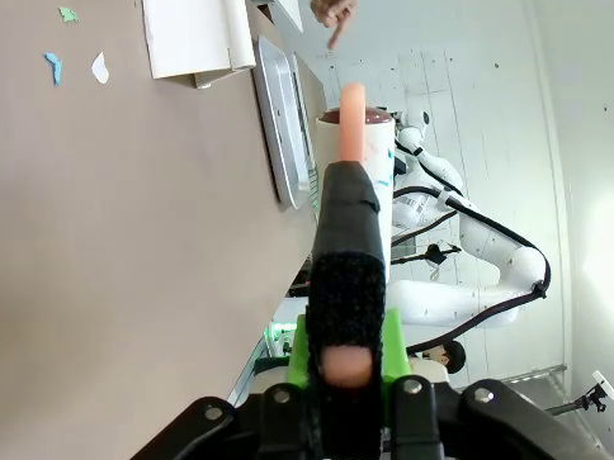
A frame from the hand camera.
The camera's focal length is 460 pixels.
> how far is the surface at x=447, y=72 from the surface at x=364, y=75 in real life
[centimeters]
81.4 cm
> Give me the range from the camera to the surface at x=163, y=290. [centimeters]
40.2 cm
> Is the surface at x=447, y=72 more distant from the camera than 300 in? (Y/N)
N
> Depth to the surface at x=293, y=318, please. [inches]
45.6 in
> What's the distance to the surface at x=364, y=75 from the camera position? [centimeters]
432.4 cm
